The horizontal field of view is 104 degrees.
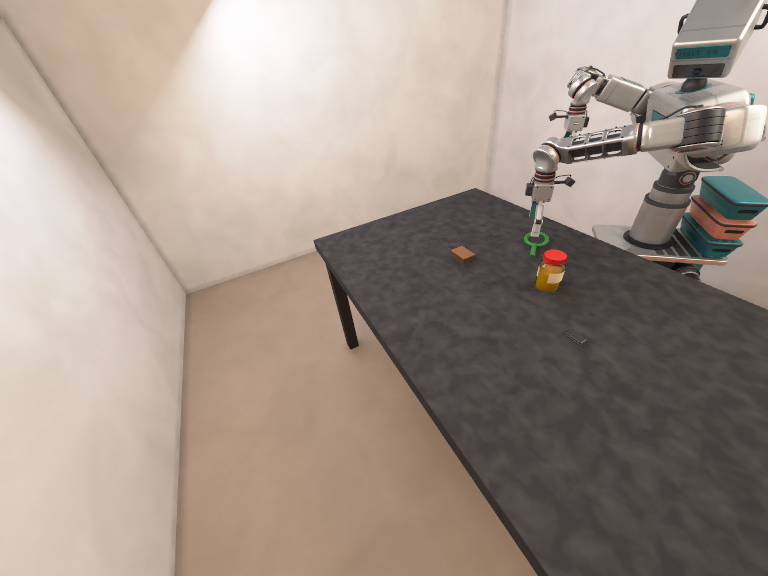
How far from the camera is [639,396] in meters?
0.714

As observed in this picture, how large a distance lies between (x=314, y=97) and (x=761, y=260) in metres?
2.967

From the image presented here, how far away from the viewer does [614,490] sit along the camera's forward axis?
1.895ft

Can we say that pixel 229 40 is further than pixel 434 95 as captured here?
No

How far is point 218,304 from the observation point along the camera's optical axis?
2.379m

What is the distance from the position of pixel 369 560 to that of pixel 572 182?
1514mm

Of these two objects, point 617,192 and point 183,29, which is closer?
point 183,29

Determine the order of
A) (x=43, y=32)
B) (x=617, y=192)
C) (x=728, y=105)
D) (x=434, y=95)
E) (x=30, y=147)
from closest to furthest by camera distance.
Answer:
(x=728, y=105) < (x=30, y=147) < (x=43, y=32) < (x=617, y=192) < (x=434, y=95)

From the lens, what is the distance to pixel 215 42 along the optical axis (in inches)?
72.03

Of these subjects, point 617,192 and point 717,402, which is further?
point 617,192

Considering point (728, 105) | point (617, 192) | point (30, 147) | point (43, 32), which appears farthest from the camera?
point (617, 192)

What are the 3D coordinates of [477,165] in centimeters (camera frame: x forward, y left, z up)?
(321.4, -99.2, 130.0)

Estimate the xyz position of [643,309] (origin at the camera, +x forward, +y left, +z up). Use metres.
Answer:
(0.921, -0.789, -0.065)

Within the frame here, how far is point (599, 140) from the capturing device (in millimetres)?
870

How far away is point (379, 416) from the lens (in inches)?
59.90

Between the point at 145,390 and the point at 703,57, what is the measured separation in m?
2.536

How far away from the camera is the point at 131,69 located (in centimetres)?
173.2

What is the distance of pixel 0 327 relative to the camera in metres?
0.840

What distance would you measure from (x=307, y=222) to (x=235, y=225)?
0.579 m

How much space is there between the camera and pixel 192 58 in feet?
5.973

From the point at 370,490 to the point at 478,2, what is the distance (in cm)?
338.4

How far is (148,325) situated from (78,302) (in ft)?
1.712

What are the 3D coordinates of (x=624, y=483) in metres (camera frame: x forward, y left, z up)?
(0.585, -0.464, -0.377)
